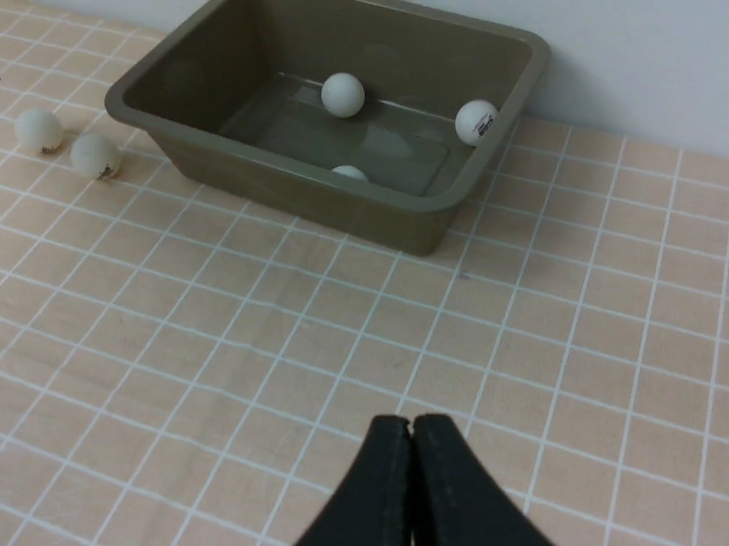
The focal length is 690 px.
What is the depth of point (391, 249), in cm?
56.0
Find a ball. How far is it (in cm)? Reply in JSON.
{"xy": [344, 96], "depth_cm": 63.2}
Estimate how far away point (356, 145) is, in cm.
64.3
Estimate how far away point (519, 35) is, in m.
0.580
